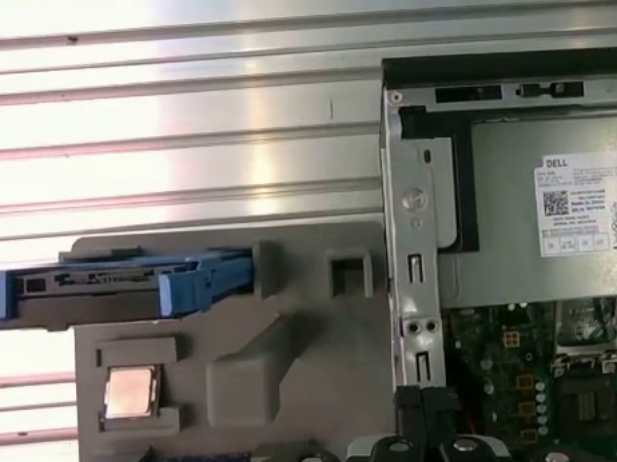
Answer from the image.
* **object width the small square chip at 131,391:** 1.4 in
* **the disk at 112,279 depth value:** 8.7 in
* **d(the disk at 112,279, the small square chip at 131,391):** 6.8 in
